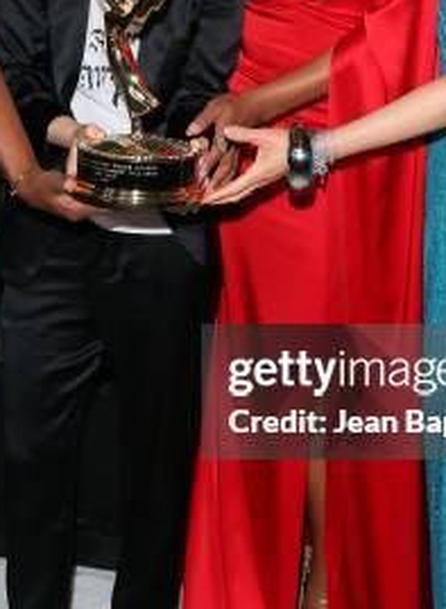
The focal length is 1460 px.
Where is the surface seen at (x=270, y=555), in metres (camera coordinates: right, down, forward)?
(0.09, 0.47, 2.79)

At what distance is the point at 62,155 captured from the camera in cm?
245

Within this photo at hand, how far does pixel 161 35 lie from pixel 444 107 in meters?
0.51

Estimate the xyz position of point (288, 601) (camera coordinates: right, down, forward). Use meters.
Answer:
(0.12, 0.55, 2.80)

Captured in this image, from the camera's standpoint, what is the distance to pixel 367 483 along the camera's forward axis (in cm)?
271

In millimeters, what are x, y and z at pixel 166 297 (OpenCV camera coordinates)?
(-96, -12, 2500)

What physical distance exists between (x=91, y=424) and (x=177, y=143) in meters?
1.14

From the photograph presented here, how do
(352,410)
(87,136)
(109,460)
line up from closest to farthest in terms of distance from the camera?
(87,136) → (352,410) → (109,460)

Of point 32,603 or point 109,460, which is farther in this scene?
point 109,460

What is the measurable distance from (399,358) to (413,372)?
37 millimetres

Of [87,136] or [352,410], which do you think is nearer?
[87,136]

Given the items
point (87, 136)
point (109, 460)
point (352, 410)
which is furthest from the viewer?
point (109, 460)

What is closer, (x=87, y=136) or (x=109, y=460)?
(x=87, y=136)

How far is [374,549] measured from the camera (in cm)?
275

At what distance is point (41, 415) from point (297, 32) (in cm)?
79

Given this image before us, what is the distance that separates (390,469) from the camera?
2.70 metres

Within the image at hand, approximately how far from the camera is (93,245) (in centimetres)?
246

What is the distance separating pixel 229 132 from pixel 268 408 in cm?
61

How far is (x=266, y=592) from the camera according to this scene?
110 inches

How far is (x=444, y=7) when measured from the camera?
235 centimetres

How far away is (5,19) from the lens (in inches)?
95.1

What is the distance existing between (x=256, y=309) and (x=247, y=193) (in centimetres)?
36

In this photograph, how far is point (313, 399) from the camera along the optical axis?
2712 millimetres
